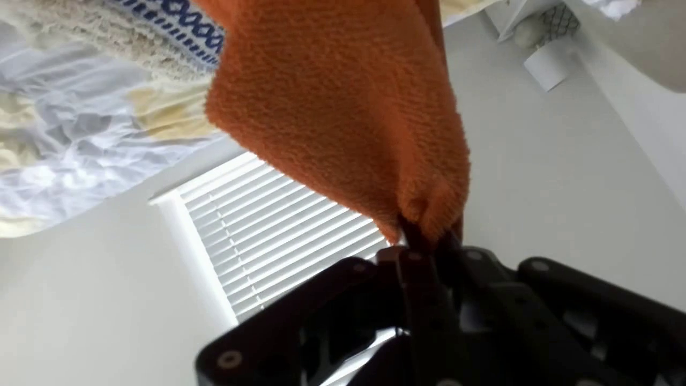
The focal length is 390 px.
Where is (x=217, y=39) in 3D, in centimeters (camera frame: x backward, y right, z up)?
(-75.9, -24.7, 29.9)

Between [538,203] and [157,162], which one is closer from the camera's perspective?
[157,162]

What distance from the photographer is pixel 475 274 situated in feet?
0.376

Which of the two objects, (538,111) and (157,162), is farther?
(538,111)

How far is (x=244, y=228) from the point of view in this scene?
148.8cm

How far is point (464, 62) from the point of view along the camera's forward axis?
1.529 m

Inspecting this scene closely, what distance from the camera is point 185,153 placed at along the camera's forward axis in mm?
1214

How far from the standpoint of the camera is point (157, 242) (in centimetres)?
151.0

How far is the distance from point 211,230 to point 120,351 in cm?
55.1

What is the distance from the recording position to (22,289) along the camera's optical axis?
4.985 ft

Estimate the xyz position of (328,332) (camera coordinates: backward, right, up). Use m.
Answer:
(-0.108, -0.005, -0.038)

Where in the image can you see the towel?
(332, 107)

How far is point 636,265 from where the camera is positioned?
1351 mm

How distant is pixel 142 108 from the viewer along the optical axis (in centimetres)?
94.7

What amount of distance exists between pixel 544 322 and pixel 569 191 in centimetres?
152.6

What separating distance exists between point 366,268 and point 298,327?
33 mm

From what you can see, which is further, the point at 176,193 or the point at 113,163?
the point at 176,193

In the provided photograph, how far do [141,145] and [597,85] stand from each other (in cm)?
157.9
